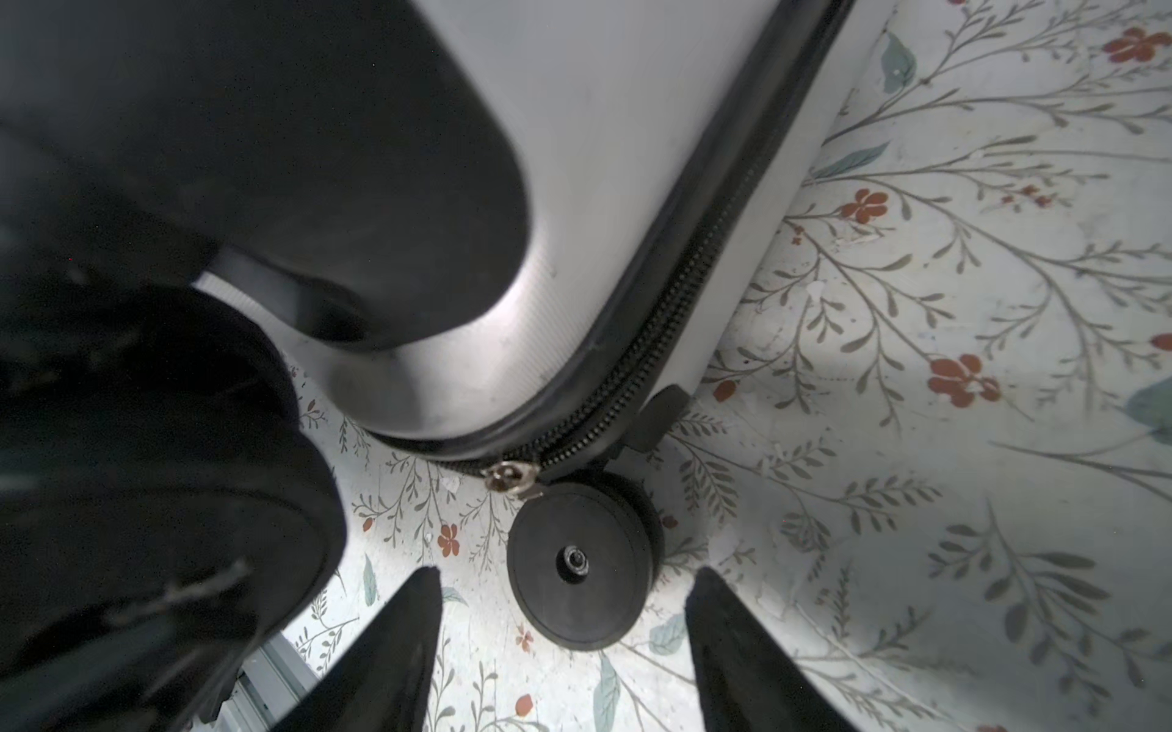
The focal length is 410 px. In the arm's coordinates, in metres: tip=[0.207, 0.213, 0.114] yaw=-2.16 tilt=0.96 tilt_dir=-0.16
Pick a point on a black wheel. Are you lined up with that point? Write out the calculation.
Black wheel: pixel (583, 537)
Spot straight below the gripper: (651, 568)
Gap right in the picture ≈ -0.025 m
Gap up in the picture ≈ 0.010 m
Picture right, in the arm's axes = (cos(yaw), sin(yaw)) = (cos(-2.16), sin(-2.16)) = (-0.556, -0.831)
Picture up, in the arm's axes = (-sin(yaw), cos(yaw)) = (0.831, -0.556)
Move = gap right · picture right + gap up · picture up = -0.025 · (-0.556, -0.831) + 0.010 · (0.831, -0.556) = (0.022, 0.015) m
New position = tip + move = (0.207, 0.213) + (0.022, 0.015) = (0.229, 0.228) m
Distance to move = √(0.022² + 0.015²) = 0.027 m
Lined up (within 0.02 m)? 0.027 ≥ 0.02, so no
